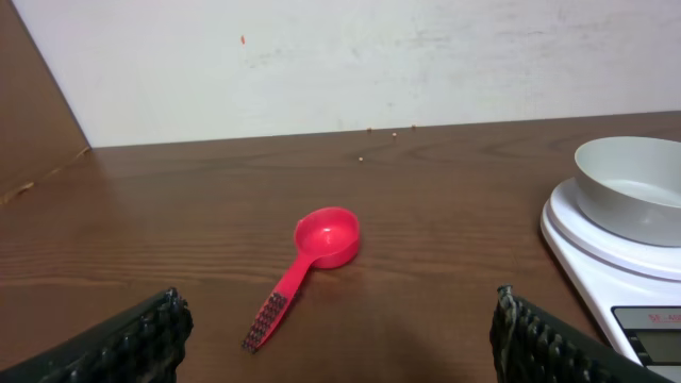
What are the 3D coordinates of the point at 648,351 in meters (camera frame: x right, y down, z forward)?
(0.198, 0.103, 0.222)

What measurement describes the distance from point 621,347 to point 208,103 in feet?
2.044

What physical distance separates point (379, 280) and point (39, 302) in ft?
1.086

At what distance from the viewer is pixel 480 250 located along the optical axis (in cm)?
33.7

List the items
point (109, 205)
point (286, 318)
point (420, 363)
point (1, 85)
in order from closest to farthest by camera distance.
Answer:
point (420, 363), point (286, 318), point (109, 205), point (1, 85)

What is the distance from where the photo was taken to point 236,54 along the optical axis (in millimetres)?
558

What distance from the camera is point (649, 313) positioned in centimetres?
24.0

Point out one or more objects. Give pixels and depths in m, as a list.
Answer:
- wall [372,53]: 0.545 m
- scale [596,267]: 0.276 m

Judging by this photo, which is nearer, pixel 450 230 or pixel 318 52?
pixel 450 230

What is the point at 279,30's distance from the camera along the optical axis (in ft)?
1.754

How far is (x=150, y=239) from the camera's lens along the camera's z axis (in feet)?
1.319

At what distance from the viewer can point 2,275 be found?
0.375 meters

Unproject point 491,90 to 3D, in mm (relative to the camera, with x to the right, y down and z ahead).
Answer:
(242, -166, 564)

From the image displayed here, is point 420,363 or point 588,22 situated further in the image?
point 588,22

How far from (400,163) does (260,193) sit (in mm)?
203

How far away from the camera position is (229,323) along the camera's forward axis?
0.960 ft

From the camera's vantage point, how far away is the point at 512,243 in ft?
1.121

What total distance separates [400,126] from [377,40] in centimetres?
14.6
